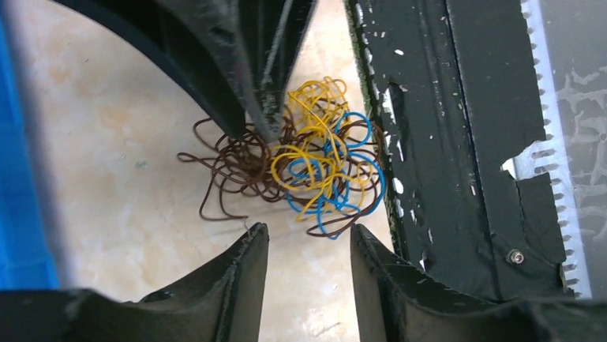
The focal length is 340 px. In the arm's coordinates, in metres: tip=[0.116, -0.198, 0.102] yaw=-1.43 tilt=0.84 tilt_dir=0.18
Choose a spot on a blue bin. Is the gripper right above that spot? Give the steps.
Blue bin: at (11, 262)
Where the gripper would land: (314, 212)
Offset right in the picture ≈ -0.170 m
Offset up in the picture ≈ -0.024 m
Picture right, in the arm's axes = (cos(yaw), sin(yaw)) = (cos(-1.43), sin(-1.43)) = (0.140, -0.990)
Picture up, in the arm's axes = (-sin(yaw), cos(yaw)) = (0.990, 0.140)
Move = offset right · picture right + offset up · picture up = -0.170 · (0.140, -0.990) + (-0.024) · (0.990, 0.140) = (-0.048, 0.165) m
Target = tip + move = (0.116, -0.198) + (-0.048, 0.165) = (0.068, -0.033) m
Distance to move = √((-0.048)² + 0.165²) = 0.172 m
Lined up (within 0.02 m)? 0.172 ≥ 0.02, so no
